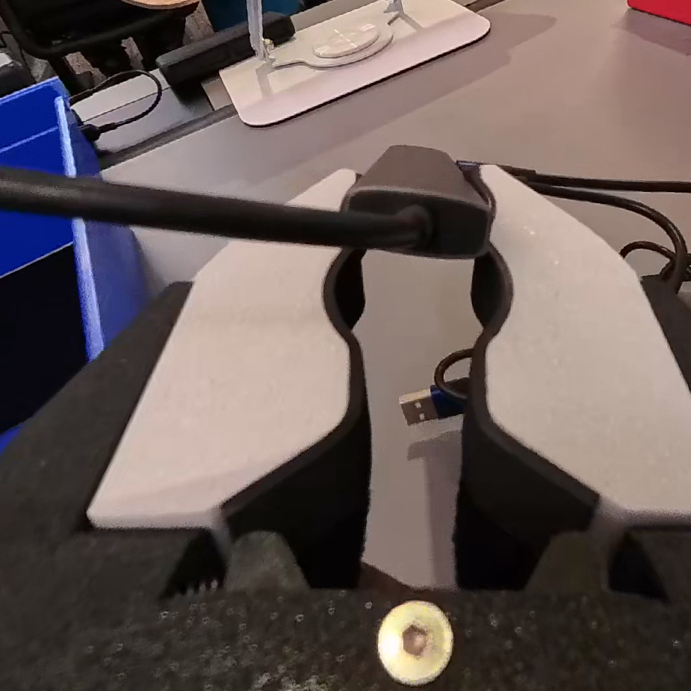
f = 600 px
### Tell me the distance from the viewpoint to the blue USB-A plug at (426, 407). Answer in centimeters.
Approx. 24.1 centimeters.

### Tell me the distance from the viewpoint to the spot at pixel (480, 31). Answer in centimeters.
Approx. 45.3 centimeters.

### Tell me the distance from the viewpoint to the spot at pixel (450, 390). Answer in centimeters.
Approx. 23.9 centimeters.

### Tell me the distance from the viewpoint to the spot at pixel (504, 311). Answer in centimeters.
Approx. 8.7 centimeters.

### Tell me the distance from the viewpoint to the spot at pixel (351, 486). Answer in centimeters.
Approx. 7.9 centimeters.

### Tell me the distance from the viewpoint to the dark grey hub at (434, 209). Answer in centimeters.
Approx. 8.5 centimeters.

